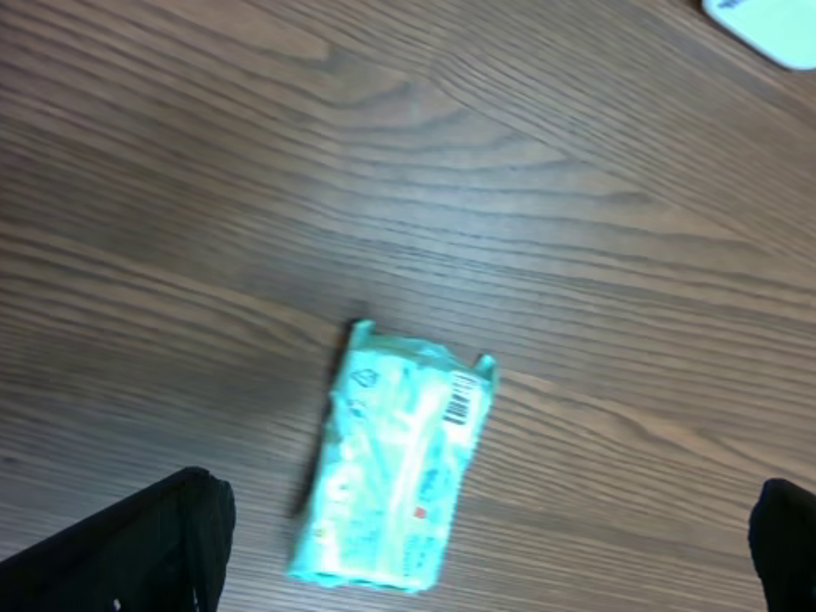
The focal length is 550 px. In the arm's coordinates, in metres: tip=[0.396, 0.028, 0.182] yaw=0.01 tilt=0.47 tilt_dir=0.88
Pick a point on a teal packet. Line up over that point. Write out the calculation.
Teal packet: at (410, 398)
Spot straight below the gripper: (368, 340)
Gap right in the picture ≈ 0.019 m
Gap up in the picture ≈ -0.027 m
Picture right, in the arm's axes = (cos(yaw), sin(yaw)) = (cos(0.01), sin(0.01)) = (1.000, 0.010)
Picture up, in the arm's axes = (-sin(yaw), cos(yaw)) = (-0.010, 1.000)
Move = gap right · picture right + gap up · picture up = 0.019 · (1.000, 0.010) + (-0.027) · (-0.010, 1.000) = (0.019, -0.027) m
New position = tip + move = (0.396, 0.028) + (0.019, -0.027) = (0.415, 0.001) m
Length of the move = √(0.019² + (-0.027)²) = 0.033 m
Already lined up (within 0.02 m)? 0.033 ≥ 0.02, so no
